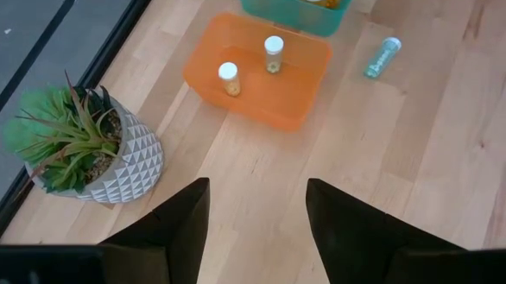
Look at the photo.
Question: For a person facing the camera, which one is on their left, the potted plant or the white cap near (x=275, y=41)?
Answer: the white cap

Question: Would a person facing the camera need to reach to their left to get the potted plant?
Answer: no

